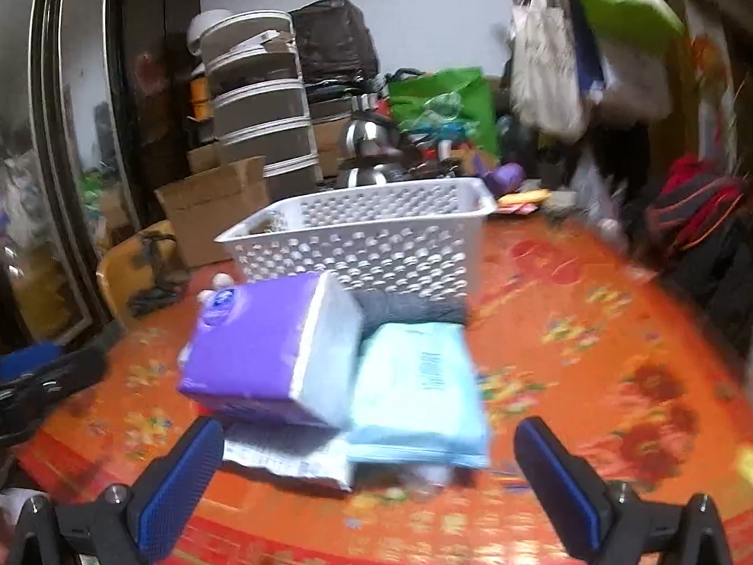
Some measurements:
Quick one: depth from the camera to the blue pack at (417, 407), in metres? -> About 0.208 metres
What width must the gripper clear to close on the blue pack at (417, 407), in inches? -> About 3.4 inches
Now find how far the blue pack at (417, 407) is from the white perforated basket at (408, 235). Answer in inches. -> About 6.6 inches
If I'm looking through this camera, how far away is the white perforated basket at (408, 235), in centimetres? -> About 31.0 centimetres
